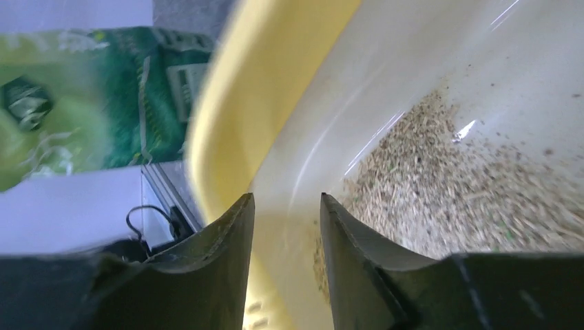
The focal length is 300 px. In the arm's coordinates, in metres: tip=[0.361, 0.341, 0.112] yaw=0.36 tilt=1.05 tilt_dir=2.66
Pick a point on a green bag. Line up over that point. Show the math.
Green bag: at (100, 85)
Where the gripper would land: (386, 174)
Error right in the picture ≈ -0.131 m
Error up in the picture ≈ 0.062 m
Picture right, in the arm's axes = (cos(yaw), sin(yaw)) = (cos(0.36), sin(0.36)) = (0.936, 0.352)
Picture up, in the arm's axes = (-sin(yaw), cos(yaw)) = (-0.352, 0.936)
Move = error right · picture right + error up · picture up = -0.131 · (0.936, 0.352) + 0.062 · (-0.352, 0.936) = (-0.144, 0.012) m
New position = tip + move = (0.361, 0.341) + (-0.144, 0.012) = (0.217, 0.353) m
Distance to move = √((-0.144)² + 0.012²) = 0.144 m
Lined up to begin with (within 0.02 m)? 0.144 ≥ 0.02, so no
